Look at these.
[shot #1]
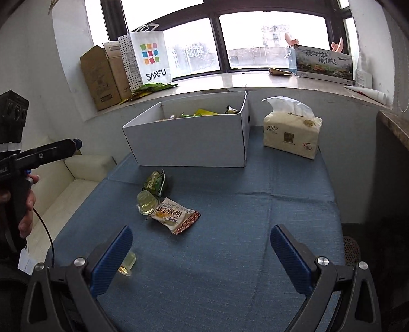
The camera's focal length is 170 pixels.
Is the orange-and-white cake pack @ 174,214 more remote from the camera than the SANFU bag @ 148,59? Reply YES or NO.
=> NO
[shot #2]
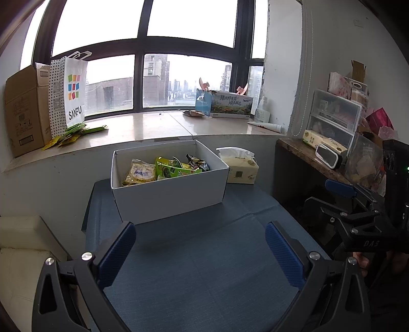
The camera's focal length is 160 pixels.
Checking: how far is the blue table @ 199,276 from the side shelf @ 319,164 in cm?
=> 62.8 cm
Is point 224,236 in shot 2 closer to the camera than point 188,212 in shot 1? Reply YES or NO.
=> NO
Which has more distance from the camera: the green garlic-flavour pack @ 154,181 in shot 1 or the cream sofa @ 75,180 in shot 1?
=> the cream sofa
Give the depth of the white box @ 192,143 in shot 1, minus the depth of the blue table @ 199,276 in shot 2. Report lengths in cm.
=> 7.8 cm
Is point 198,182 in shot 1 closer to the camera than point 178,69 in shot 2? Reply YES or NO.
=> YES
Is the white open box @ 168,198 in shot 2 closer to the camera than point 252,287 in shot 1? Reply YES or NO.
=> NO
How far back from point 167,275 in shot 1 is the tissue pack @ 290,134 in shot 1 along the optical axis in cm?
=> 14.2 cm
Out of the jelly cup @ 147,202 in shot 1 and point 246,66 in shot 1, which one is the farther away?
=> point 246,66 in shot 1
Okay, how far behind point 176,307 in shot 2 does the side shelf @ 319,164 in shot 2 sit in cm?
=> 32.4 cm
